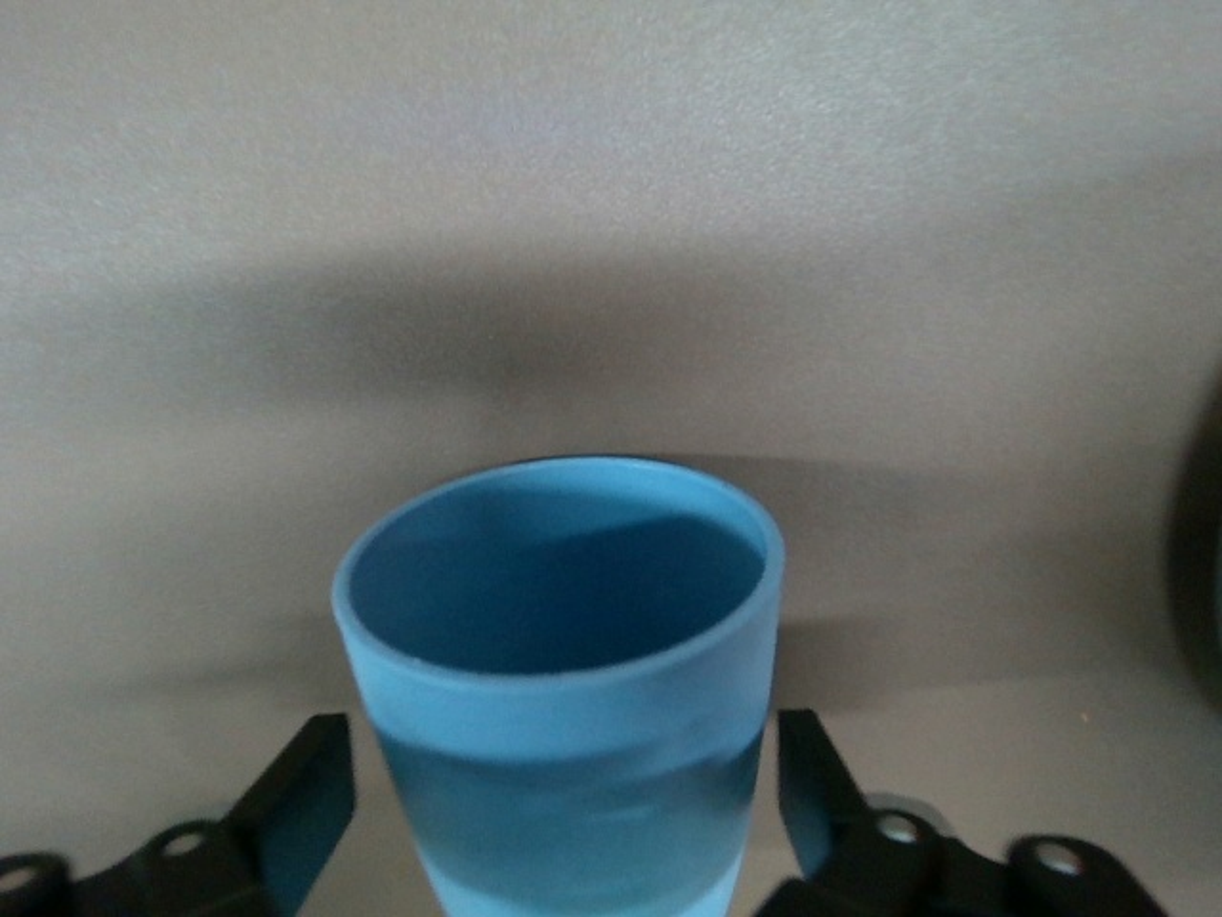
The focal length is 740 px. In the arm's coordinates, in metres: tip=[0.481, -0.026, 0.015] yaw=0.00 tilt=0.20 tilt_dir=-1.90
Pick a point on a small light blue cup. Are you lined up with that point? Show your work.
Small light blue cup: at (558, 621)
Spot straight below the gripper: (567, 730)
Offset right in the image: about -0.003 m
Offset up in the image: about 0.018 m
Image right, in the arm's axes = (cos(yaw), sin(yaw)) = (cos(0.00), sin(0.00)) = (1.000, 0.000)
Image up, in the arm's axes = (-sin(yaw), cos(yaw)) = (0.000, 1.000)
Move = offset right * image right + offset up * image up = -0.003 * (1.000, 0.000) + 0.018 * (0.000, 1.000) = (-0.003, 0.018) m
Target = tip + move = (0.481, -0.026) + (-0.003, 0.018) = (0.478, -0.008) m
Distance to move = sqrt((-0.003)^2 + 0.018^2) = 0.018 m
Lined up (within 0.02 m)? 0.018 < 0.02, so yes
